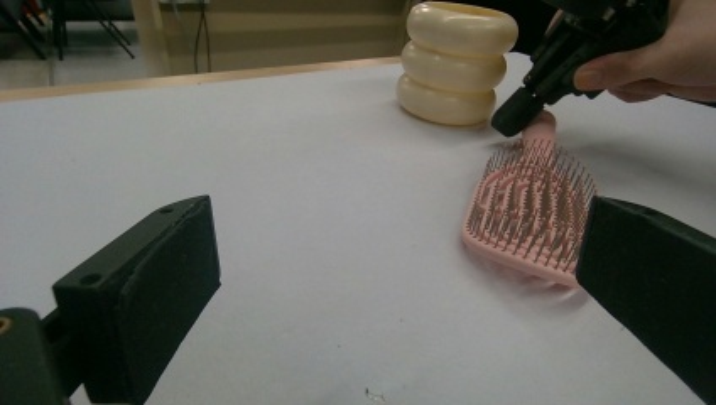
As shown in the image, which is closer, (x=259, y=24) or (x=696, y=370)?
(x=696, y=370)

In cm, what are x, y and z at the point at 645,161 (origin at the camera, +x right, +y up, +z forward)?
(27.3, 4.0, 34.5)

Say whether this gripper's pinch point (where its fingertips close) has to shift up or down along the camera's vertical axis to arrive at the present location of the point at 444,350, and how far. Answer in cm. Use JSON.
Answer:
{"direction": "down", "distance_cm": 5.5}

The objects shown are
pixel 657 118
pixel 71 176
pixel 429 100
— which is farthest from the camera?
pixel 657 118

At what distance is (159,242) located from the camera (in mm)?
69

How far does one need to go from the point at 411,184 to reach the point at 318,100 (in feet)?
0.57

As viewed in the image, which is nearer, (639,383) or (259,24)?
(639,383)

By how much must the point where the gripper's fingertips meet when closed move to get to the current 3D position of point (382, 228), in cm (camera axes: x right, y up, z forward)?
(0.5, -0.8, 10.6)

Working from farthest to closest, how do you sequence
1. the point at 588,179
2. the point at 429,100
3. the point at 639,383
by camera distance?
the point at 429,100, the point at 588,179, the point at 639,383

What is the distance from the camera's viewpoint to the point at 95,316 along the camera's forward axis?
5.6 cm

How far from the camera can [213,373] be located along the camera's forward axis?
13.6 cm

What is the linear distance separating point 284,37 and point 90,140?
1500 millimetres

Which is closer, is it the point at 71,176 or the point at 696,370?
the point at 696,370

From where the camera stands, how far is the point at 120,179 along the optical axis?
23.4 cm

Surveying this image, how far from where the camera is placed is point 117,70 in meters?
2.46

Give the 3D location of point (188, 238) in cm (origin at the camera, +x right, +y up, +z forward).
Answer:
(-3.6, -0.8, 7.8)

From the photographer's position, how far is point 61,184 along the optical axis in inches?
8.78

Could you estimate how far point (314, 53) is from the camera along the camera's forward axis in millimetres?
1719

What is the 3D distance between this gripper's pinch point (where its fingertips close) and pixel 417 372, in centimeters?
7.0

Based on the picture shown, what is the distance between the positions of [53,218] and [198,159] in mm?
93

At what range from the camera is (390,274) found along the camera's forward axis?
7.45 inches

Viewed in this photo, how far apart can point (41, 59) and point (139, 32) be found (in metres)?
1.33

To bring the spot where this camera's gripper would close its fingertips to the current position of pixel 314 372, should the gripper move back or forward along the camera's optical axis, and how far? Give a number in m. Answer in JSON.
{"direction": "forward", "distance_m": 0.027}

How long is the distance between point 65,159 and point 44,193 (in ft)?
0.14

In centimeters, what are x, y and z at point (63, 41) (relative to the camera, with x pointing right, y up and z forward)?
(-227.9, 125.0, 281.2)

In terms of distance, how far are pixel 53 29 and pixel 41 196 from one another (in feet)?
11.62

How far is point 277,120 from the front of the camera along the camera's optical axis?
13.27 inches
